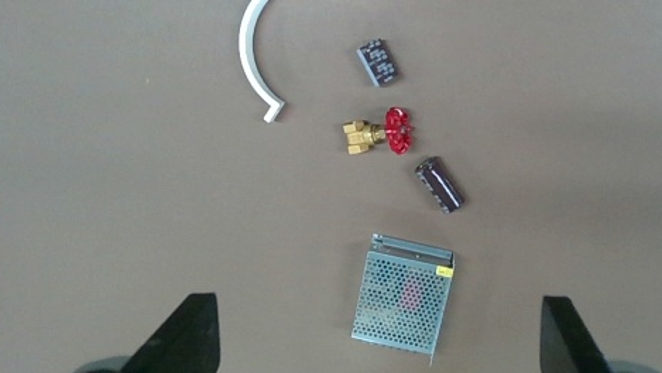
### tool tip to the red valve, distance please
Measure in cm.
The red valve is 42cm away.

